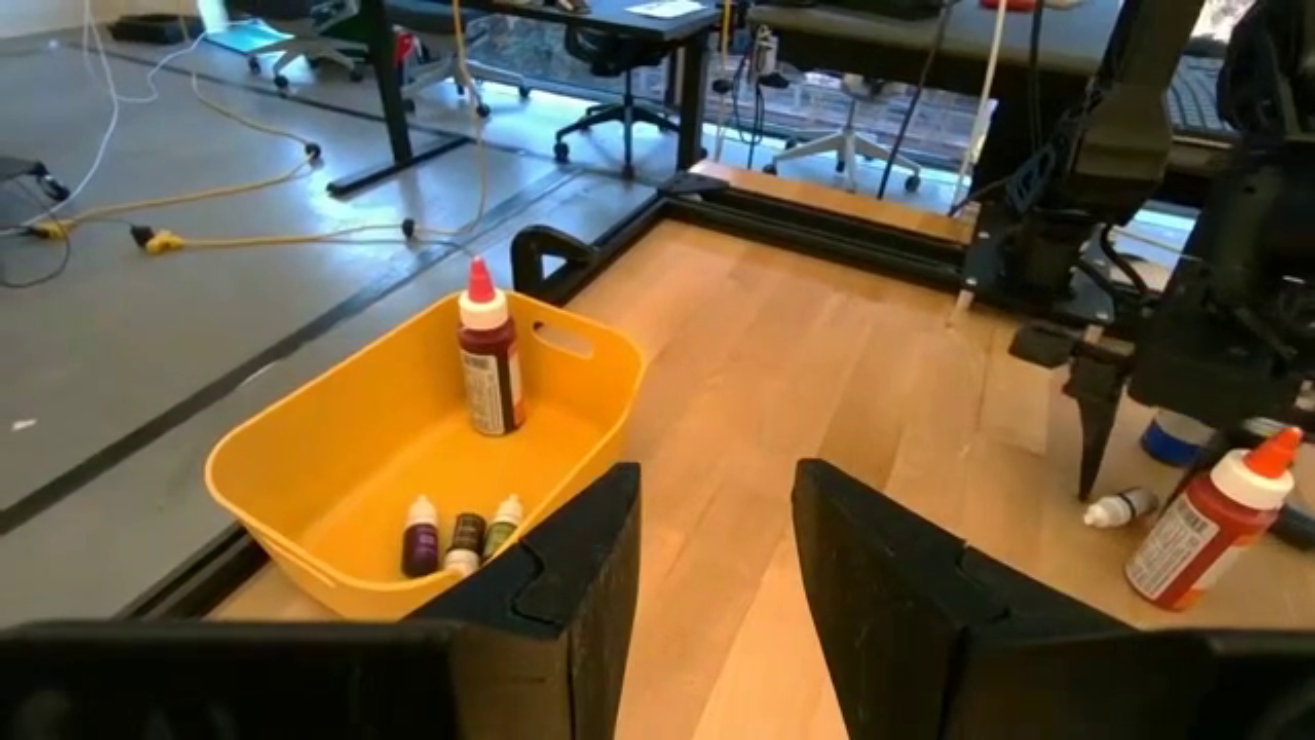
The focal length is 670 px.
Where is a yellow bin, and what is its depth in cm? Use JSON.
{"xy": [362, 442], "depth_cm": 38.7}
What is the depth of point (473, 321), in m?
0.39
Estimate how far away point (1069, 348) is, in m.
0.40
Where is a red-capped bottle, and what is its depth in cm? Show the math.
Location: (485, 336)
Endpoints: (462, 349), (515, 343)
Size in pixels = sqrt((515 - 462)^2 + (349 - 343)^2) = 53 px
Real size: about 3.1 cm
Distance from the camera = focal length * real size / size in pixels = 670 * 3.1 / 53 = 39.2 cm
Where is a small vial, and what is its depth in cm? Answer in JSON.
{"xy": [1135, 502], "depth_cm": 40.4}
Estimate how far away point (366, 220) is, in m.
2.54
